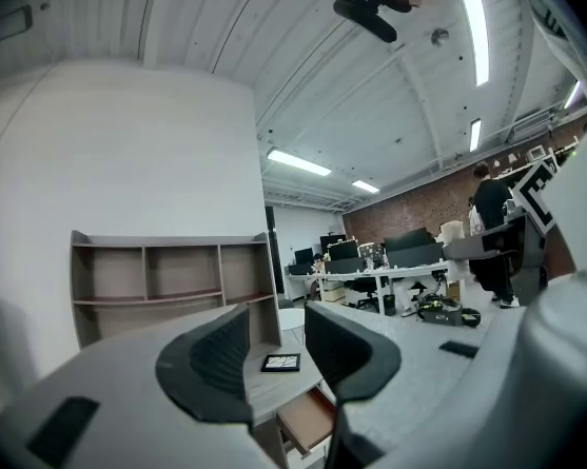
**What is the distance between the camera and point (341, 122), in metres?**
approx. 1.99m

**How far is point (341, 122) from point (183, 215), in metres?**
approx. 2.39m

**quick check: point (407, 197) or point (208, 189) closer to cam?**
point (208, 189)

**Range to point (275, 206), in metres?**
approx. 4.56m

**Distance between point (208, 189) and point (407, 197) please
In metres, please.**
approx. 5.69m

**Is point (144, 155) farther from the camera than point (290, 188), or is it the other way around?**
point (290, 188)

